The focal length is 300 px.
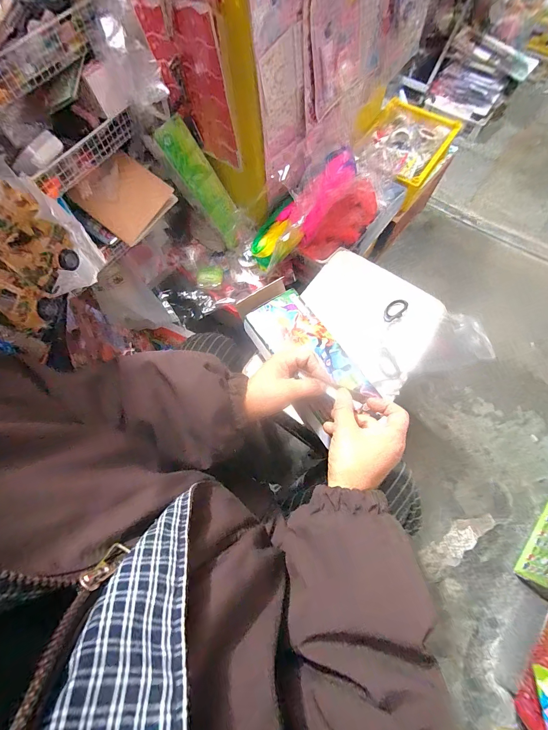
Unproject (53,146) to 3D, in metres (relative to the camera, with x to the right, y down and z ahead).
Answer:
(-0.342, -0.338, 0.465)

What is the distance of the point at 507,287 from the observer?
40.43 inches

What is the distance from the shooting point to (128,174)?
576 millimetres

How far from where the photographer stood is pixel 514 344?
3.192 feet

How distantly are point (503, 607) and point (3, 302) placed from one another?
1.185 meters

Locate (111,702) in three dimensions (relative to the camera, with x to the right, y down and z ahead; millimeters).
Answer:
(-61, 127, 113)

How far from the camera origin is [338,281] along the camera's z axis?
0.558 metres

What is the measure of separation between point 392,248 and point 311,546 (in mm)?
1043

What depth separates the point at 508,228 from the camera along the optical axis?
109.6cm

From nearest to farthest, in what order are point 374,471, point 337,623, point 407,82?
point 337,623, point 374,471, point 407,82

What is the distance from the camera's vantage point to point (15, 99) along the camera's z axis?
42.1 cm

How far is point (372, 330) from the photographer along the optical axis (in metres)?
0.525

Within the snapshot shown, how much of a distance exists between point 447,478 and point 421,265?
0.704 m

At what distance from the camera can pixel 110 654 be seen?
0.124 m

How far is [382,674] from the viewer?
21.8cm

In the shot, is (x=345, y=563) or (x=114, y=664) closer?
(x=114, y=664)

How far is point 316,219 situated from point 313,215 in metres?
0.014

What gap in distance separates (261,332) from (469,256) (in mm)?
998

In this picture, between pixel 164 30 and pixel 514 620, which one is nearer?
pixel 164 30

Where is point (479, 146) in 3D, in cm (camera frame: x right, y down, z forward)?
(87.9, -93.7, 128.9)

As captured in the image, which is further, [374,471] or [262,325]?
[262,325]

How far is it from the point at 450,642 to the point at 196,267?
108.0 cm

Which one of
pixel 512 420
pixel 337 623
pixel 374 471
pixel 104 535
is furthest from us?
pixel 512 420
